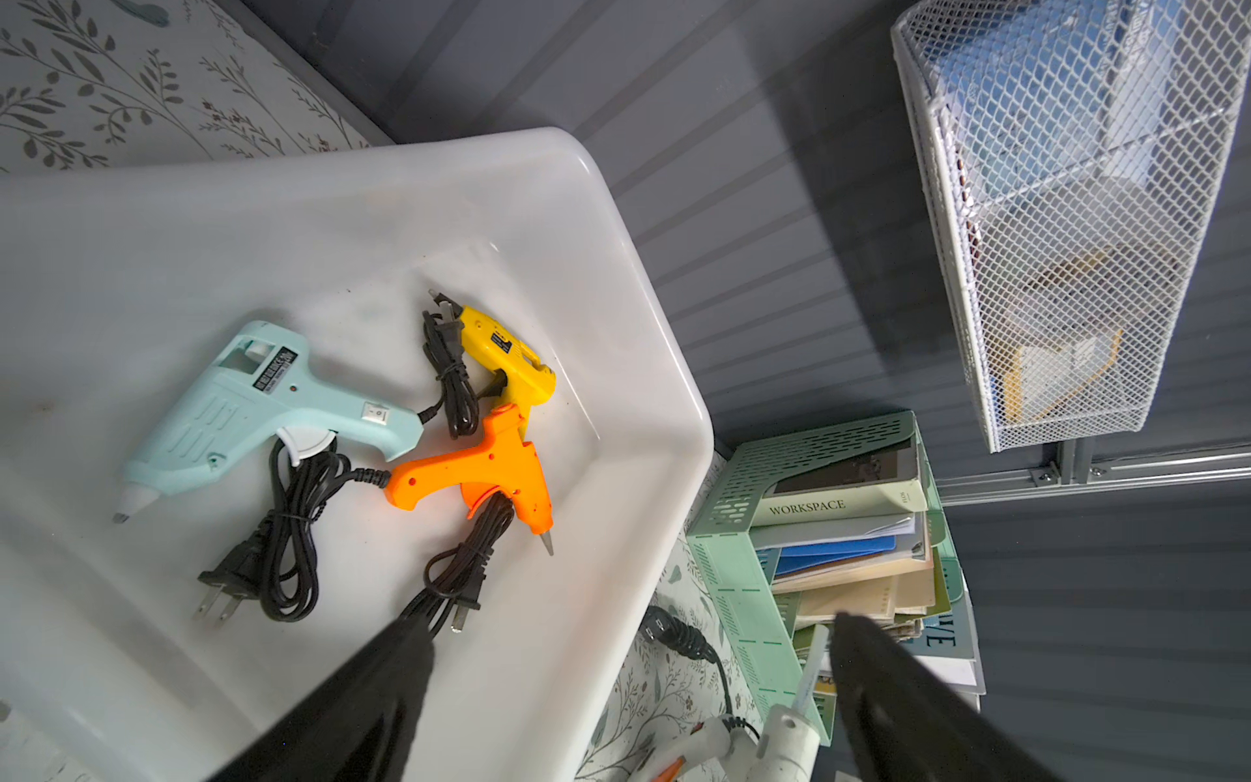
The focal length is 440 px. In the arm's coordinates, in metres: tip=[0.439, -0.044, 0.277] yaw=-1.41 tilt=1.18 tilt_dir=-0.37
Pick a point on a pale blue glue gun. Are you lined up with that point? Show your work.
Pale blue glue gun: at (258, 395)
Going straight down, the gripper lands at: (265, 630)
Error right in the image ≈ -0.043 m
Error up in the image ≈ 0.109 m
Image right, in the arm's axes = (cos(yaw), sin(yaw)) = (cos(-1.41), sin(-1.41)) = (0.160, -0.987)
Image up, in the arm's axes = (-sin(yaw), cos(yaw)) = (0.987, 0.160)
Move = error right · image right + error up · image up = -0.043 · (0.160, -0.987) + 0.109 · (0.987, 0.160) = (0.101, 0.060) m
New position = tip + move = (0.439, -0.044) + (0.101, 0.060) = (0.540, 0.016) m
Length of the move = √(0.101² + 0.060²) = 0.117 m
Lined up (within 0.02 m)? 0.117 ≥ 0.02, so no
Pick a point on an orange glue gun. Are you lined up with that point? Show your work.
Orange glue gun: at (502, 465)
Going straight down, the gripper lands at: (265, 630)
Error right in the image ≈ 0.108 m
Error up in the image ≈ 0.104 m
Image right, in the arm's axes = (cos(yaw), sin(yaw)) = (cos(-1.41), sin(-1.41)) = (0.160, -0.987)
Image up, in the arm's axes = (-sin(yaw), cos(yaw)) = (0.987, 0.160)
Move = error right · image right + error up · image up = 0.108 · (0.160, -0.987) + 0.104 · (0.987, 0.160) = (0.120, -0.090) m
New position = tip + move = (0.439, -0.044) + (0.120, -0.090) = (0.559, -0.134) m
Length of the move = √(0.120² + (-0.090)²) = 0.150 m
Lined up (within 0.02 m)? 0.150 ≥ 0.02, so no
